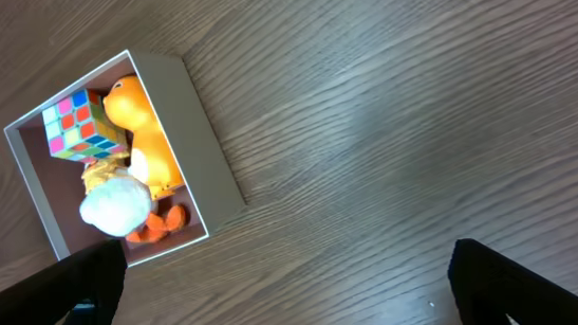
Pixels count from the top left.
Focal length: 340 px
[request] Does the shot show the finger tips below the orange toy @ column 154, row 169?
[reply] Yes
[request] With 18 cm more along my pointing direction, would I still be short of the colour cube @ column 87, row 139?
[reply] Yes
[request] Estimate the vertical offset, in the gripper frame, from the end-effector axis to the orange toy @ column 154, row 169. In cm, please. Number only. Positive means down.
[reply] 10.8
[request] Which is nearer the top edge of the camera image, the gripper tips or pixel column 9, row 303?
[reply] The gripper tips
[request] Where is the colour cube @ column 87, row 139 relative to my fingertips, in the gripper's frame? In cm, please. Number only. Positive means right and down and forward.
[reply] [-20.9, 8.5, 25.4]
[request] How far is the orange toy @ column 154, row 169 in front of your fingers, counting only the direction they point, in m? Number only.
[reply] 0.229
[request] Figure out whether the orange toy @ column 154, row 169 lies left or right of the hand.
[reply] left
